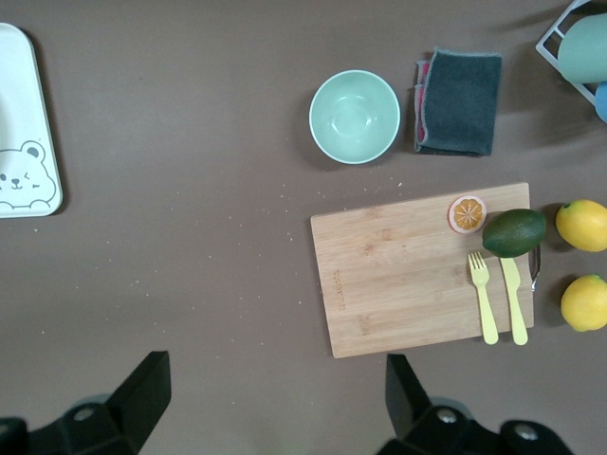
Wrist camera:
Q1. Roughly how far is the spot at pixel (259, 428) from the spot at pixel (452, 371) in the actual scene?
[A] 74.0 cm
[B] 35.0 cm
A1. [B] 35.0 cm

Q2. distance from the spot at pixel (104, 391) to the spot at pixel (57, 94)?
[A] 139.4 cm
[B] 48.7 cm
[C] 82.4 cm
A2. [B] 48.7 cm

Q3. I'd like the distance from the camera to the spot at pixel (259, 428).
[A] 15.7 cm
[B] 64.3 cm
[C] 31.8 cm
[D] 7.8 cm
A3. [B] 64.3 cm

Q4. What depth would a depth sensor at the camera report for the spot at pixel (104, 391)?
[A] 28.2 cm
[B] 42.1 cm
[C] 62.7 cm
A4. [C] 62.7 cm

